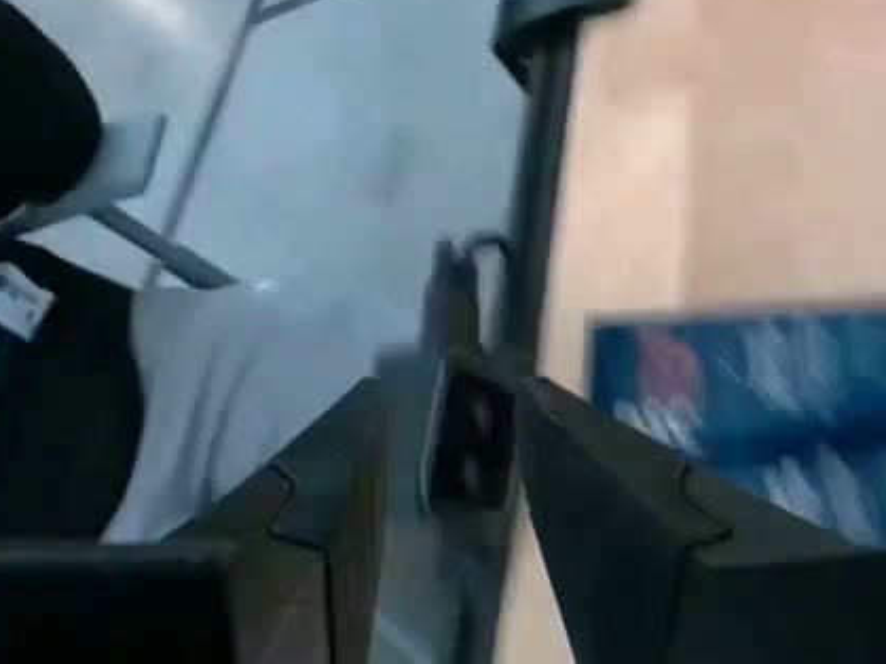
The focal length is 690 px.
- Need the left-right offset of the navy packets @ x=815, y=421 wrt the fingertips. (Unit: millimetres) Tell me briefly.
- Roughly 88 millimeters to the right for the navy packets @ x=815, y=421.
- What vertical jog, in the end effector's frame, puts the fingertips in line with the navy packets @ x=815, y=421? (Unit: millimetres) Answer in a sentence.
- You need 27 millimeters down.
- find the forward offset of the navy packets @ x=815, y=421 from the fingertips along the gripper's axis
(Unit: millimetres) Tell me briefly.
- About 39 millimeters along the axis.
